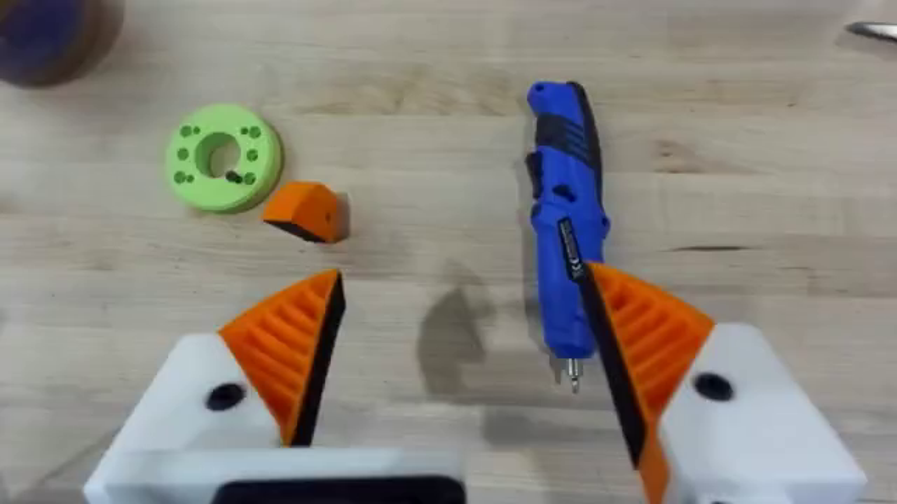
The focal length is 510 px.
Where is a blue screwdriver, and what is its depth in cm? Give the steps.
Position in the image: (571, 223)
Endpoints: (557, 83), (583, 359)
Size in the image = √((583 - 557)² + (359 - 83)²) = 277 px
True size ≈ 20.0 cm
Distance = focal length × true size / size in the image = 510 × 20.0 / 277 = 36.8 cm
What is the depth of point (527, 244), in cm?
39.8
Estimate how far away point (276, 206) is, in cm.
33.2
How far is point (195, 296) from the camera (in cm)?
41.0
